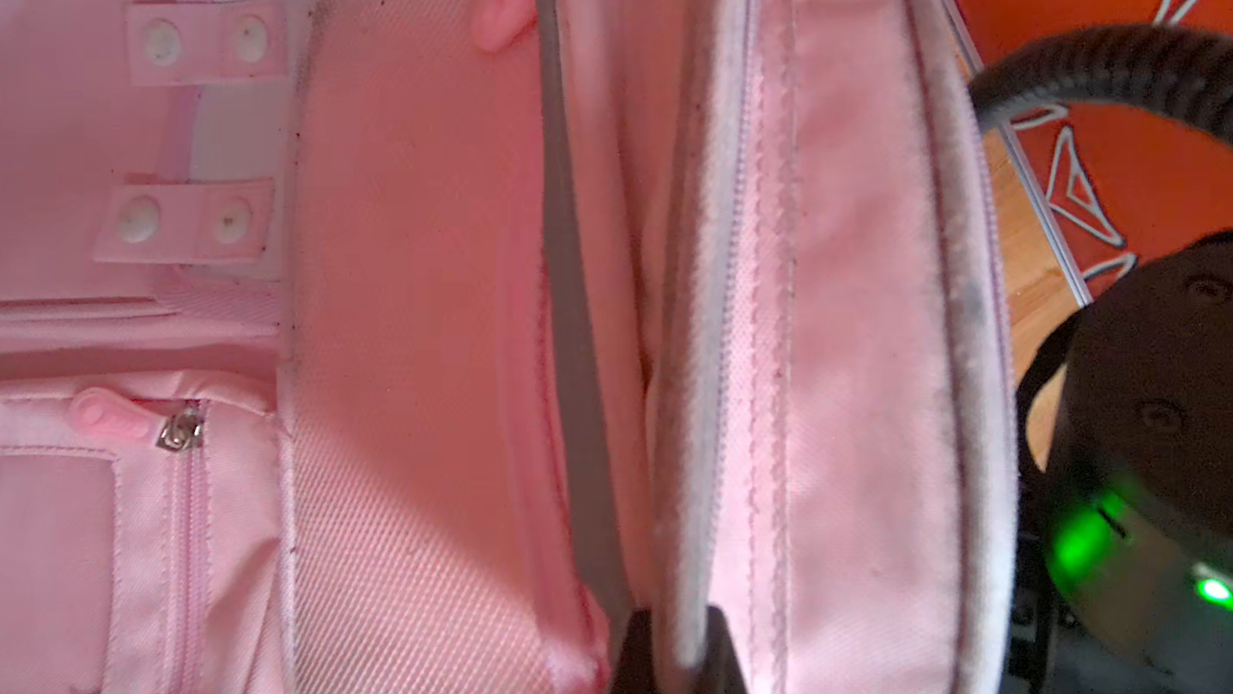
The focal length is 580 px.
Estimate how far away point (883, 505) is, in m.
0.09
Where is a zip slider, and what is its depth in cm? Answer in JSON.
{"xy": [103, 413], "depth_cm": 19.0}
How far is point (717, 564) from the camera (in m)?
0.10
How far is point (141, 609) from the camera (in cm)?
19.8
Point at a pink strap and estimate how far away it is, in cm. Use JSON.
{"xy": [172, 224], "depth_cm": 21.9}
